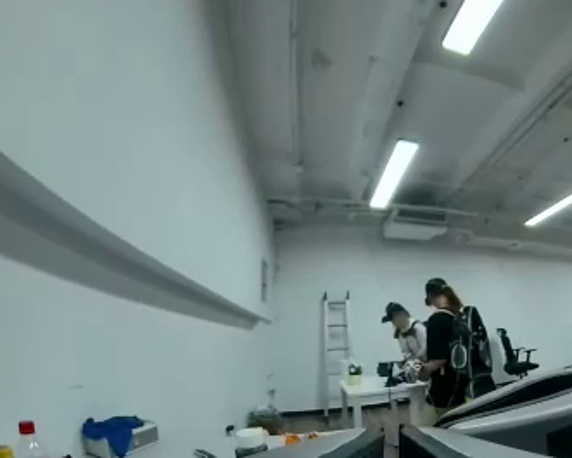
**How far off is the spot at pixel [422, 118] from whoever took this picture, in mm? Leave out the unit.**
2723

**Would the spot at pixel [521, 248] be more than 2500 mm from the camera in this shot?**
yes

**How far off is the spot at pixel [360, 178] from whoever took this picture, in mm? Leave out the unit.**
3657

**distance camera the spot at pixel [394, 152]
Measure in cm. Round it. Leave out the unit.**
246

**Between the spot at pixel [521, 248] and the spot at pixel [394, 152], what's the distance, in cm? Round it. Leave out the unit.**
397

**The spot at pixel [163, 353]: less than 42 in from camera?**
no

